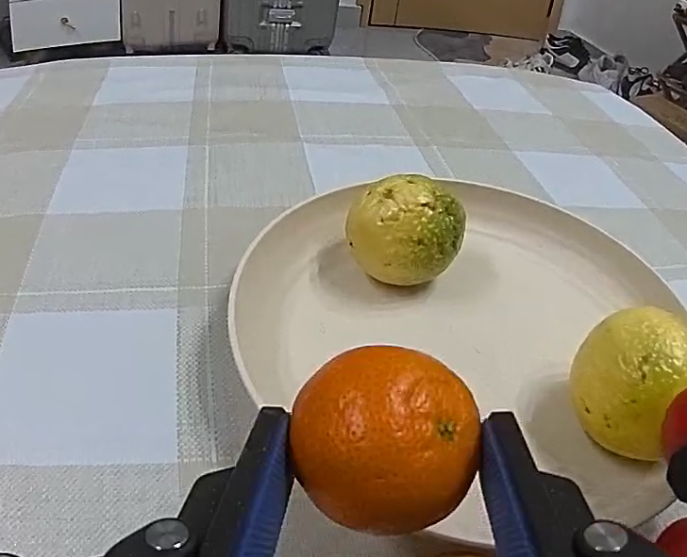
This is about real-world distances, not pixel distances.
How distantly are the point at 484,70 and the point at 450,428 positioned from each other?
56.8cm

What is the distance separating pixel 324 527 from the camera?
0.615 ft

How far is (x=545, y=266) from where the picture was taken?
31.8 cm

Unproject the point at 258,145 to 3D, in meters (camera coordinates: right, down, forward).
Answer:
(-0.060, -0.092, 0.392)

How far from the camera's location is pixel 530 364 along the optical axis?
10.05 inches

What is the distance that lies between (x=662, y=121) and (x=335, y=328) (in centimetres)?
167.7

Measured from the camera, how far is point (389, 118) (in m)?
0.453

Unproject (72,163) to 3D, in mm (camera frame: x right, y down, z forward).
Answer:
(-181, -75, 351)

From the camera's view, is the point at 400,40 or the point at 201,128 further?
the point at 400,40

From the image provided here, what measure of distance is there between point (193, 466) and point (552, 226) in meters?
0.233

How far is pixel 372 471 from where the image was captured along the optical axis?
0.338ft

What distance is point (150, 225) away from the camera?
0.308 m

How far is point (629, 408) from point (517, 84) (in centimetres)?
46.9

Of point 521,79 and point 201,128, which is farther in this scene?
point 521,79

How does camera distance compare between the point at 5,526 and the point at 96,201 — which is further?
the point at 96,201

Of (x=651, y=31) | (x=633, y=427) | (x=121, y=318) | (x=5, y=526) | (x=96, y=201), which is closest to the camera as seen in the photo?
(x=5, y=526)

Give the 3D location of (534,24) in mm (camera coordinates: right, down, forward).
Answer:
(915, -1247, 2527)

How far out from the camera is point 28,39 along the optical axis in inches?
58.28

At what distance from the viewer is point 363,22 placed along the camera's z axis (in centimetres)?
230.0

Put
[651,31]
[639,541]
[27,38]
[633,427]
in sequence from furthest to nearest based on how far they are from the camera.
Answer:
1. [651,31]
2. [27,38]
3. [633,427]
4. [639,541]

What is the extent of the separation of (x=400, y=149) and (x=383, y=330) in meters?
0.192

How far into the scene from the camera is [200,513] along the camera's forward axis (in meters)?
0.085

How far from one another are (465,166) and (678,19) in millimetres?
1746
